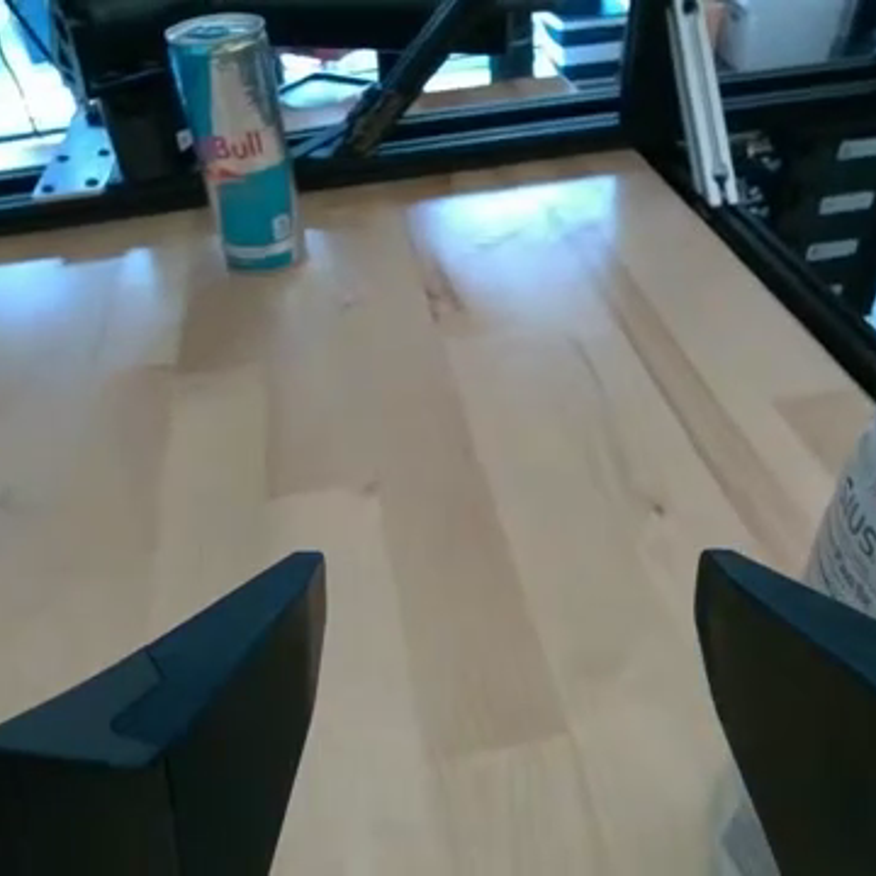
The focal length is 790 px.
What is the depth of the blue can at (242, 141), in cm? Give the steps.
True size: about 5.0 cm
Opposite edges: (196, 153), (284, 131)
Size in pixels = sqrt((284 - 196)^2 + (153 - 131)^2) = 91 px
Depth = focal length * true size / size in pixels = 790 * 5.0 / 91 = 43.4 cm
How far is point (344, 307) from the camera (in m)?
0.448
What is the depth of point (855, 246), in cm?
66.2
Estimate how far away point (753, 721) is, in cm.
8.8
